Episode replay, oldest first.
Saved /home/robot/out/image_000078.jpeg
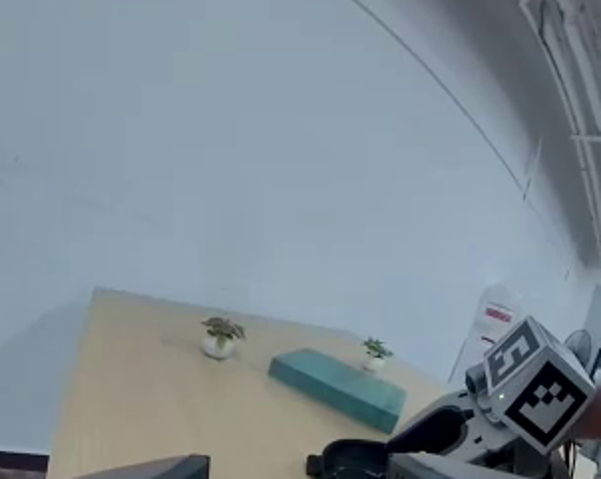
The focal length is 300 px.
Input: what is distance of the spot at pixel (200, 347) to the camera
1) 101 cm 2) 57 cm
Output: 2
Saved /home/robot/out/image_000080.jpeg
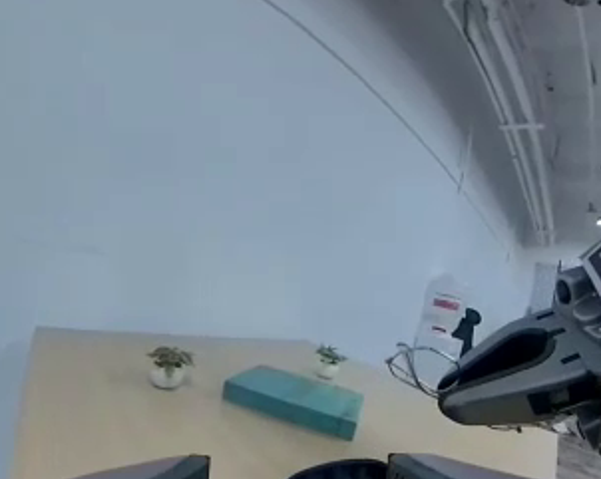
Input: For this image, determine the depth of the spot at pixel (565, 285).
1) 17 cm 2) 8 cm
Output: 1
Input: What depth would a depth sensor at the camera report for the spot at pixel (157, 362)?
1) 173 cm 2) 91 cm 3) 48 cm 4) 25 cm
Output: 3
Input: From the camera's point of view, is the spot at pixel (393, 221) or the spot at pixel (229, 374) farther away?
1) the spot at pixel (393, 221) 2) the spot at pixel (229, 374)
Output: 1
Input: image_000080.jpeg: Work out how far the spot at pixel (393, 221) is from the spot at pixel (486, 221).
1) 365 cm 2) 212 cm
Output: 2
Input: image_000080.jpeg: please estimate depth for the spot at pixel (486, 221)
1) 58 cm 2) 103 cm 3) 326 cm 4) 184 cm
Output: 3
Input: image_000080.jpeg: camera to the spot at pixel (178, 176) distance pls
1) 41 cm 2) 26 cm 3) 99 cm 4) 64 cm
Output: 3
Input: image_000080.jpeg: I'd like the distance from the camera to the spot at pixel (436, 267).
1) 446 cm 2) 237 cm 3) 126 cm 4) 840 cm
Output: 2
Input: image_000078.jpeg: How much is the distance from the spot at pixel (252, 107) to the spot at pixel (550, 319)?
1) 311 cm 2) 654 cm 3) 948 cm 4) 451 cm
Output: 4
